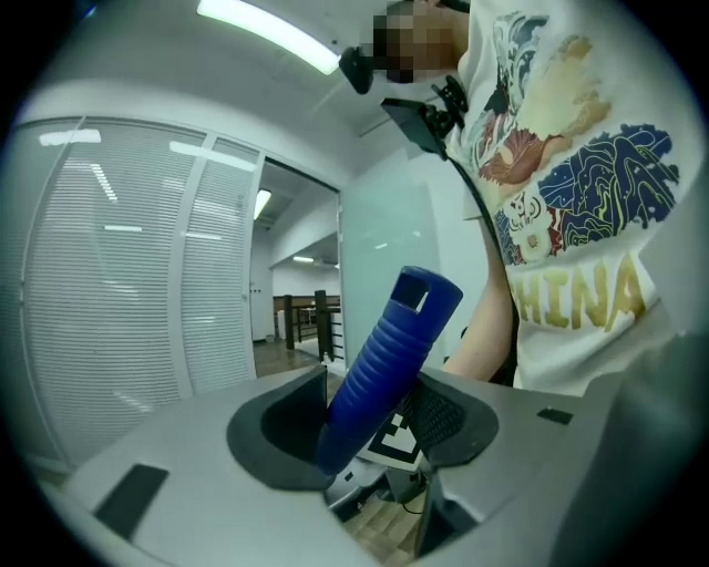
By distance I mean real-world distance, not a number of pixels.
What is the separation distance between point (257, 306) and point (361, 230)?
472.3cm

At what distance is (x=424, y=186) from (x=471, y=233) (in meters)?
0.565

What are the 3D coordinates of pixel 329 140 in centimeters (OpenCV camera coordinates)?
(-37.6, -189.8, 178.3)

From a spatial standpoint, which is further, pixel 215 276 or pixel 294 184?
pixel 294 184

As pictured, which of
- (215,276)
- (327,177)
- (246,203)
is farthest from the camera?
(327,177)

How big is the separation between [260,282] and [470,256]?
554.0cm

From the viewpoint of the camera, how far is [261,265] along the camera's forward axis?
16.436 feet

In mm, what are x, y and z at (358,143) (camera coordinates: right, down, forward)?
(4, -2177, 2135)

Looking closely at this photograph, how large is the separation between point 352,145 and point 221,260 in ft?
8.099

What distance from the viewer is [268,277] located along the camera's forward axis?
5146 millimetres

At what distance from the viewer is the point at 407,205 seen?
1349 millimetres

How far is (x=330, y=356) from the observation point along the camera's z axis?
270.2cm

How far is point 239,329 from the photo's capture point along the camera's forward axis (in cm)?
100.7

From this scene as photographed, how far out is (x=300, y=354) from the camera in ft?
11.299

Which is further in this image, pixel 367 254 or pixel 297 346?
pixel 297 346

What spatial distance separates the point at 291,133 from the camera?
1.374 m

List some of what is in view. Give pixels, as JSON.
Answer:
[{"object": "blue ribbed grip", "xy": [391, 348]}]

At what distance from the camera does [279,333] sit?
5.043 m
